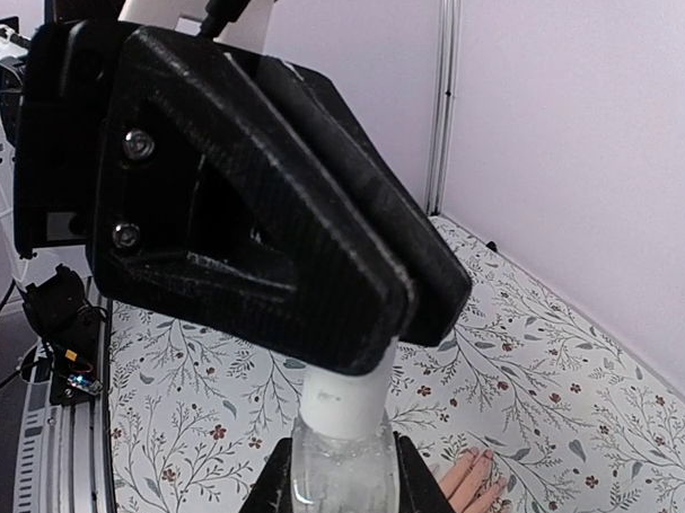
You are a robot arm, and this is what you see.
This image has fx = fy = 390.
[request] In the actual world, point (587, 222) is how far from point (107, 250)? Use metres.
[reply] Approximately 0.660 m.
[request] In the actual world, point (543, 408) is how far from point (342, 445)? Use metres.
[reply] Approximately 0.451 m.
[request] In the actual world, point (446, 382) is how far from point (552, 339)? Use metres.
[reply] Approximately 0.198 m.
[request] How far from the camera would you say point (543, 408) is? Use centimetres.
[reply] Approximately 40.8 cm.
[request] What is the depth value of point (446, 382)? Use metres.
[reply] Approximately 0.455 m.
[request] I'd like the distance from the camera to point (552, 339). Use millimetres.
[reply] Approximately 513 mm.
